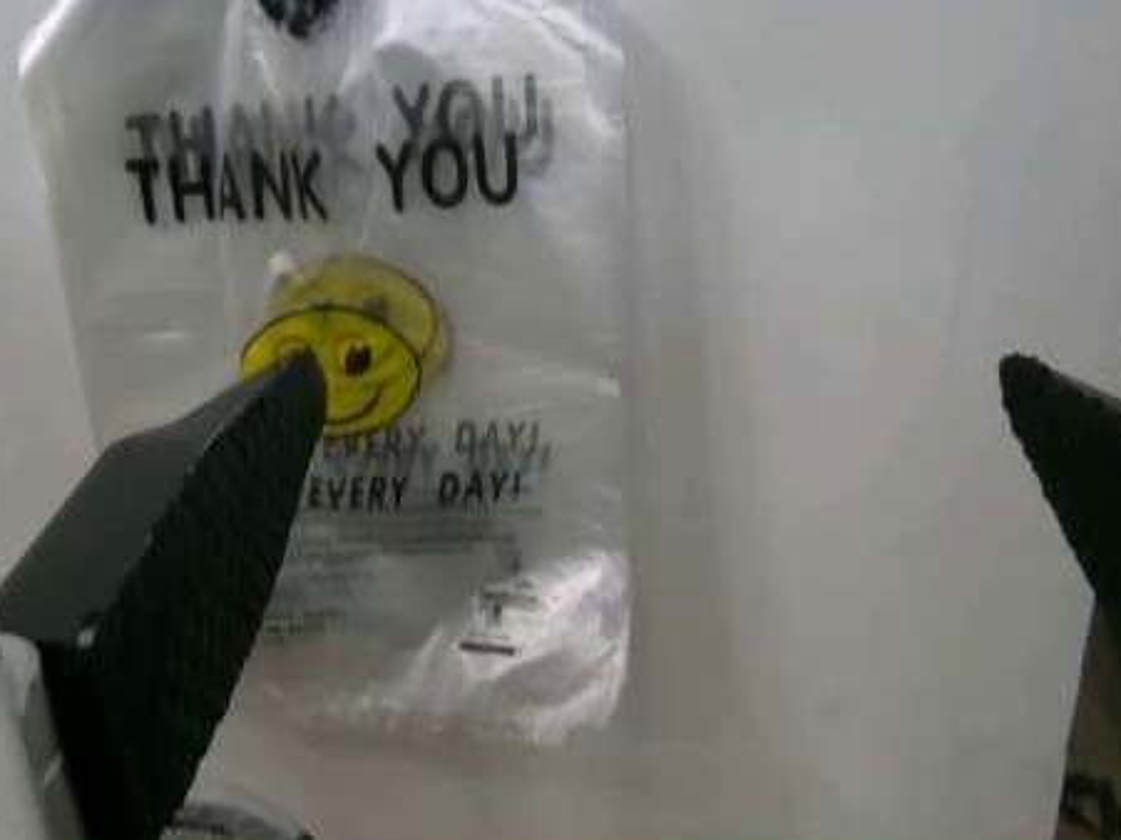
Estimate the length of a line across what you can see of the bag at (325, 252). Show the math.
Physical size ~ 32.7 cm
Edges: (61, 254), (623, 251)
Size in pixels = sqrt((623 - 61)**2 + (254 - 251)**2) = 562 px
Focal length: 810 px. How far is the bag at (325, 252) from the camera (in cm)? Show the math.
Distance from the camera = focal length * physical size / size in pixels = 810 * 32.7 / 562 = 47.1 cm
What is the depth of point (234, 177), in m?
0.462
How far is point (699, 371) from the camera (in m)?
0.518
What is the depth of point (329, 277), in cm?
46.4
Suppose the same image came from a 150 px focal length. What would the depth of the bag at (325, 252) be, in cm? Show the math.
Distance from the camera = focal length * physical size / size in pixels = 150 * 32.7 / 562 = 8.7 cm
